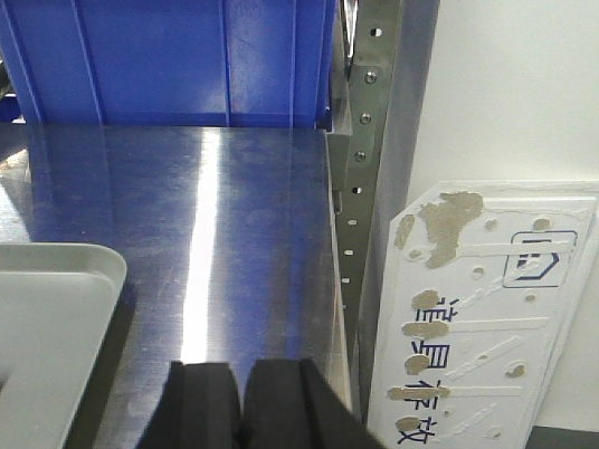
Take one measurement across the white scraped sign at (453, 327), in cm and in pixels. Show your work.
Physical size ≈ 31.3 cm
Opposite edges: (379, 319), (563, 341)
Size in the image = sqrt((563 - 379)^2 + (341 - 319)^2) = 185 px
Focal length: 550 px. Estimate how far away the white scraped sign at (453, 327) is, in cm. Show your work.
Depth = focal length * physical size / size in the image = 550 * 31.3 / 185 = 93.1 cm
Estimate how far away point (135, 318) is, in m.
0.316
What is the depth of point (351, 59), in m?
0.666
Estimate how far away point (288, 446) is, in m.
0.089
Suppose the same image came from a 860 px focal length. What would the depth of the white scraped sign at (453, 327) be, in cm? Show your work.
Depth = focal length * physical size / size in the image = 860 * 31.3 / 185 = 145.5 cm
